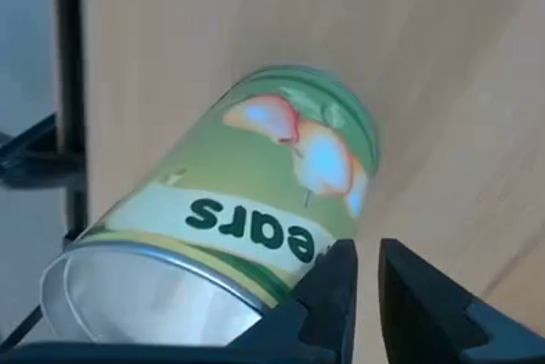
> which way to nudge the arm for the thin black rod @ column 68, row 65, left or right
Reply in plain English.
Confirmed: left.
> Looking through the wrist camera, do I go up or down to face the thin black rod @ column 68, row 65 head-on? Reply in plain English.
Go up to aim at the thin black rod @ column 68, row 65.
> Question for the scene: gripper goes 80 mm ahead in its facing direction — is the thin black rod @ column 68, row 65 still beyond it? Answer yes or no.
Yes
